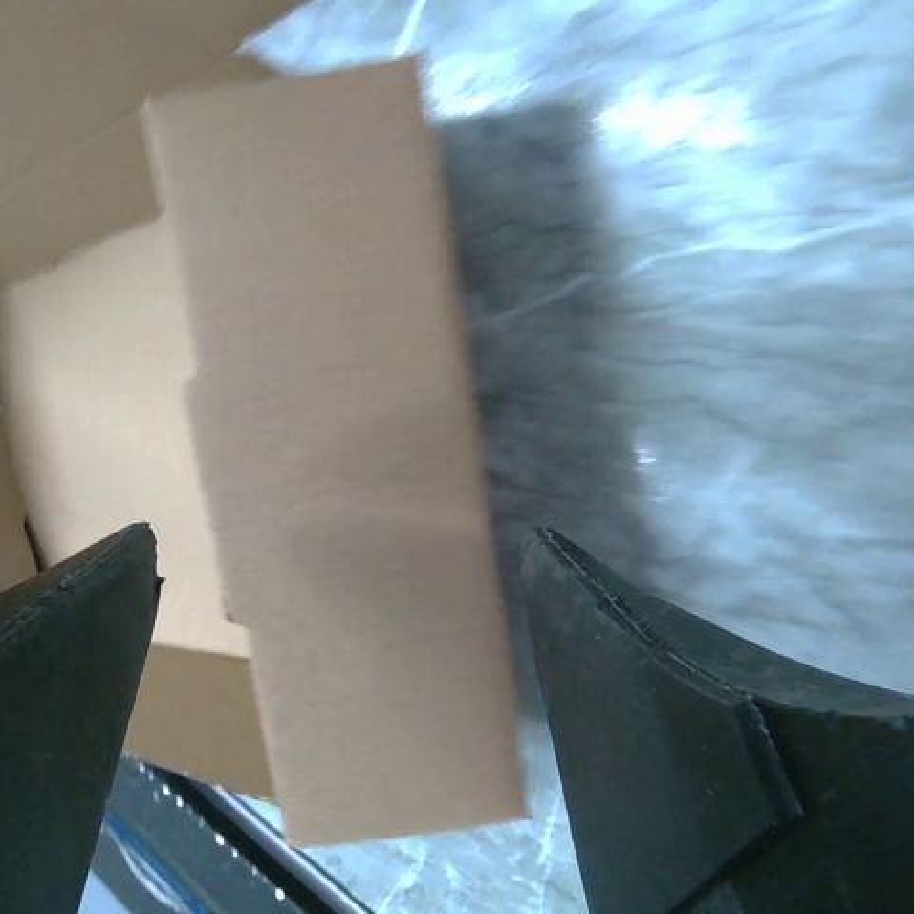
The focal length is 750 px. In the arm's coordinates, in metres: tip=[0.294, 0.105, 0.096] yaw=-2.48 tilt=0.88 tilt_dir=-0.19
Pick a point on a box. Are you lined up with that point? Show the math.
Box: pixel (241, 368)
Spot straight below the gripper: (410, 512)
Offset right in the image ≈ -0.032 m
Offset up in the image ≈ 0.032 m
Image right, in the arm's axes = (cos(yaw), sin(yaw)) = (cos(-2.48), sin(-2.48)) = (-0.789, -0.614)
Image up, in the arm's axes = (-sin(yaw), cos(yaw)) = (0.614, -0.789)
Move = offset right × image right + offset up × image up = -0.032 × (-0.789, -0.614) + 0.032 × (0.614, -0.789) = (0.045, -0.006) m
Target = tip + move = (0.294, 0.105) + (0.045, -0.006) = (0.339, 0.099) m
Distance to move = √(0.045² + (-0.006)²) = 0.045 m
Lined up (within 0.02 m)? 0.045 ≥ 0.02, so no
